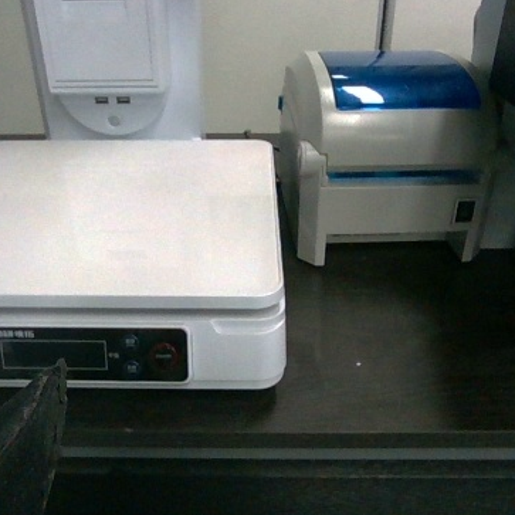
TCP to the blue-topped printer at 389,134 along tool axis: 38.7cm
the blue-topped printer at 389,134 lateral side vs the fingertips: Right
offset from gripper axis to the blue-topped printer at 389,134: 10.8cm right and 8.3cm down
